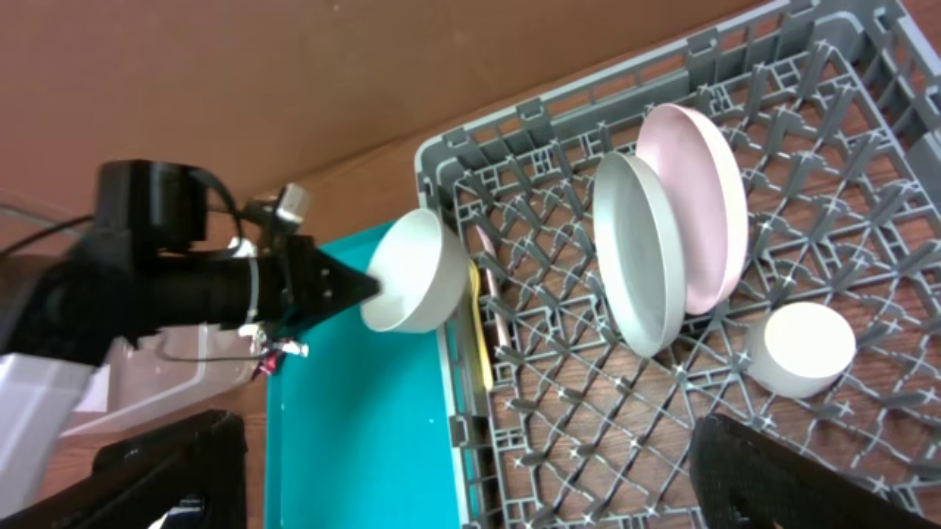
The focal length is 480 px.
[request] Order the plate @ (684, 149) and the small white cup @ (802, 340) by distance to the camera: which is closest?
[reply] small white cup
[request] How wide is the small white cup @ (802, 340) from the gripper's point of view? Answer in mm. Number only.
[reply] 86
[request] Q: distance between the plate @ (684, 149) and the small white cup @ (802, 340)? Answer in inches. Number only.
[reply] 7.1
